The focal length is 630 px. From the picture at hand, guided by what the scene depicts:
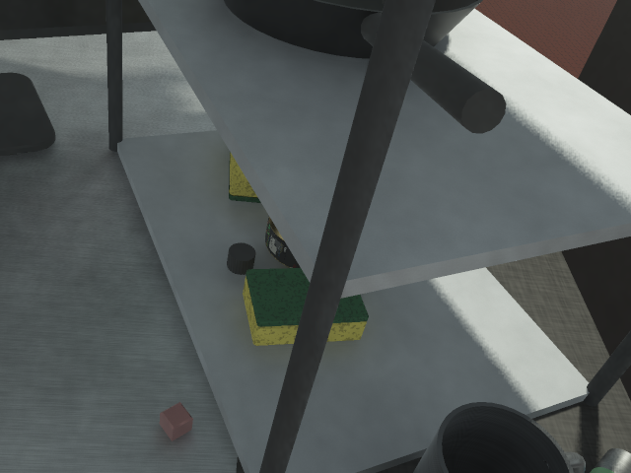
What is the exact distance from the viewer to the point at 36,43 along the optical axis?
86.2 cm

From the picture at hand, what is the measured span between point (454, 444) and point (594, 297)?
0.777 m

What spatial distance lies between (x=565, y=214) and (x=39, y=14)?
0.577m

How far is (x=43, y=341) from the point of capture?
19.46 inches

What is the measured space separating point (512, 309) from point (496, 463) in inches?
8.19

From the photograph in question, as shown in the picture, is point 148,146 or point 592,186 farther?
point 148,146

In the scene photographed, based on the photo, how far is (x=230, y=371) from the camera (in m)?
0.493

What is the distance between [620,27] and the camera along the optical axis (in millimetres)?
1098

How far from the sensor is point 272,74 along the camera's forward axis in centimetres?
43.3

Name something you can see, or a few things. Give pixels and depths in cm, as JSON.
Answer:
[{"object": "cube", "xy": [175, 421], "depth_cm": 44.6}, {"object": "cap", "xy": [241, 258], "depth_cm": 56.8}, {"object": "sponge", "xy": [284, 306], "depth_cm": 51.6}]

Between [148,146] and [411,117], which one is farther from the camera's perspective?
[148,146]

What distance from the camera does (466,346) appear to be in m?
0.566

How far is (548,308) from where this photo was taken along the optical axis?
644 mm

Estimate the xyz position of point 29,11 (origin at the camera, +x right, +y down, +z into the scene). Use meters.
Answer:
(-0.306, -0.241, 0.656)

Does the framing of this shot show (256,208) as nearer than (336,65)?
No

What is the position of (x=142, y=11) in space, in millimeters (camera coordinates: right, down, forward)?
(-201, -262, 722)

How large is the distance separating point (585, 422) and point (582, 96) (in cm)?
26.8

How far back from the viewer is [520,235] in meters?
0.344
